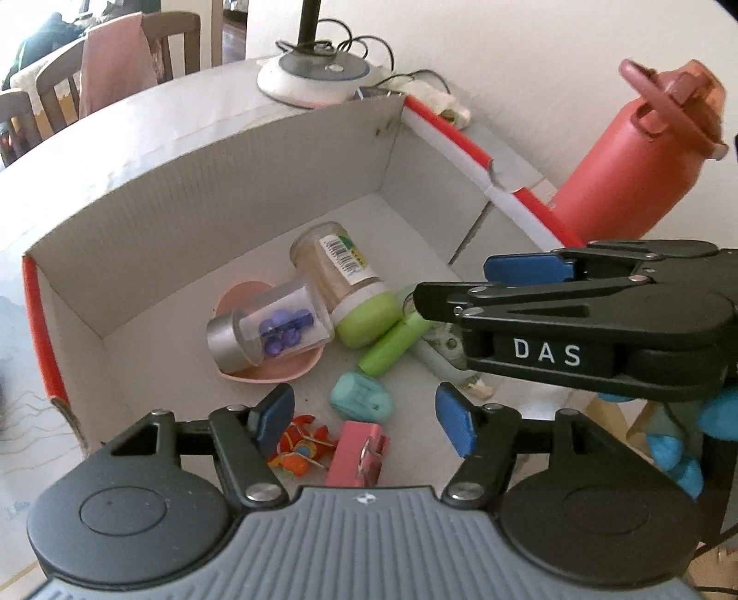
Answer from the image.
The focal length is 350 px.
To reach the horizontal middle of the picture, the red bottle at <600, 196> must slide left.
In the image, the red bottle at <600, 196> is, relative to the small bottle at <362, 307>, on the right.
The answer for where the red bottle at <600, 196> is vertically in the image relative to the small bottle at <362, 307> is up.
